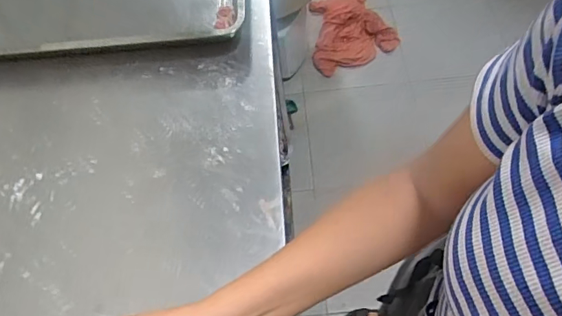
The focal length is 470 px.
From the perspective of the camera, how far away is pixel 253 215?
2.103ft

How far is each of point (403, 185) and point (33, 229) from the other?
52.5 cm

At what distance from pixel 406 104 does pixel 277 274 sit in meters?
1.410

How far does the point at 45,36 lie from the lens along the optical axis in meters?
1.051

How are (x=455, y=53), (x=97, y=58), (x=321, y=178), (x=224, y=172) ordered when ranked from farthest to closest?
(x=455, y=53) → (x=321, y=178) → (x=97, y=58) → (x=224, y=172)

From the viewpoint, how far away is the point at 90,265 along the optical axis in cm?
63.2

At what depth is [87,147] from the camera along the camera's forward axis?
723 mm

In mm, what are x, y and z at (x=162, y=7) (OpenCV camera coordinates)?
(-242, -308, 954)

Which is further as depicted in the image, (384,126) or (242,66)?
(384,126)

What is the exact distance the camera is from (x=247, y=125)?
72.1 cm

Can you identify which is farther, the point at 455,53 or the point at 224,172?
the point at 455,53

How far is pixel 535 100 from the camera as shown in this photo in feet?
0.818

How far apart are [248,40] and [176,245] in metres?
0.371

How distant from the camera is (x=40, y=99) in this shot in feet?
2.568

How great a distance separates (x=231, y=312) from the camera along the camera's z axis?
37.1cm

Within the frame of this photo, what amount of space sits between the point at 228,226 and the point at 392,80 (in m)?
1.270

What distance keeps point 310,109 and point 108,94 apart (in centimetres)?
99.6

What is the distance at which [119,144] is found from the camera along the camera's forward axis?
722 millimetres

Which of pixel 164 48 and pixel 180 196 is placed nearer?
pixel 180 196

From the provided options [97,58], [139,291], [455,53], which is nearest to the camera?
[139,291]

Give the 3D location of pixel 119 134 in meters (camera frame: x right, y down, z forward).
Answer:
(-0.248, -0.036, 0.728)

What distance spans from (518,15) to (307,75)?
0.944m

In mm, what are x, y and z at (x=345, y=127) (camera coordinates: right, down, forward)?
(230, -109, 1664)
